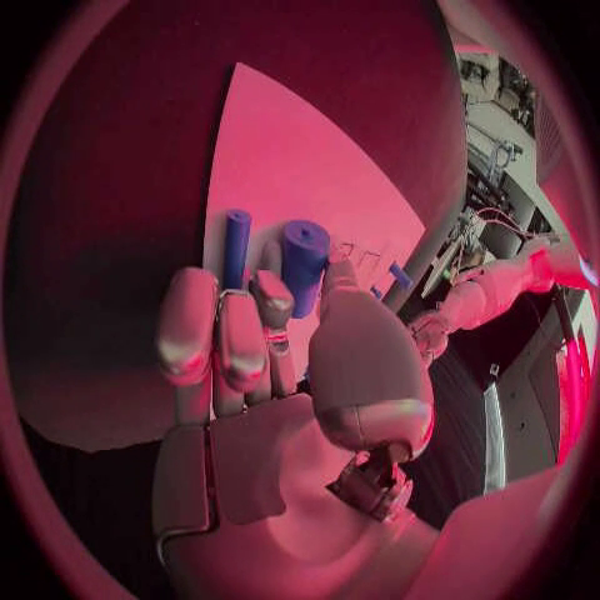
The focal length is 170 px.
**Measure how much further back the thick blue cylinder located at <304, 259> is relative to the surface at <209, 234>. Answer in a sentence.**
How much farther the thick blue cylinder located at <304, 259> is than the surface at <209, 234> from the camera: 0.020m.

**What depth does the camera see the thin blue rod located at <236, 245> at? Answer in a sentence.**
The z-distance from the camera to the thin blue rod located at <236, 245> is 0.088m.

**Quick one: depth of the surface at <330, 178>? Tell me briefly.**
The surface at <330, 178> appears at a camera distance of 0.112m.

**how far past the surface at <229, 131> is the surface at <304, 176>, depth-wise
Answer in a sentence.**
With the surface at <229, 131> set to zero depth, the surface at <304, 176> sits at 0.038m.

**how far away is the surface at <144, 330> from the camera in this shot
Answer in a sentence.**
Relative to the camera, the surface at <144, 330> sits at a depth of 0.096m.

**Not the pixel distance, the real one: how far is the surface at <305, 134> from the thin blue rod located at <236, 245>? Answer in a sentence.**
The Euclidean distance from the surface at <305, 134> to the thin blue rod located at <236, 245> measures 0.068m.

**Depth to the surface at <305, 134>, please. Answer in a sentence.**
The photo places the surface at <305, 134> at a depth of 0.084m.

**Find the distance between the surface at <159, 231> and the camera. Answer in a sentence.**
The distance between the lens and the surface at <159, 231> is 0.074m.

